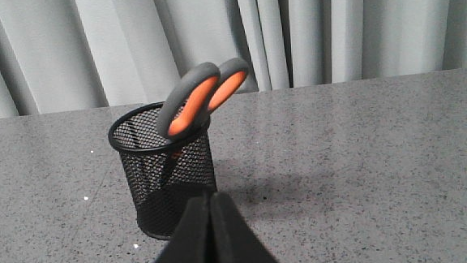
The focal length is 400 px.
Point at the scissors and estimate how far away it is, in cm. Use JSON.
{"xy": [206, 85], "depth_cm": 26.5}
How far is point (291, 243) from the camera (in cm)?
32.7
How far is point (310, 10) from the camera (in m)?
0.562
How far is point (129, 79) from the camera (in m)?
0.625
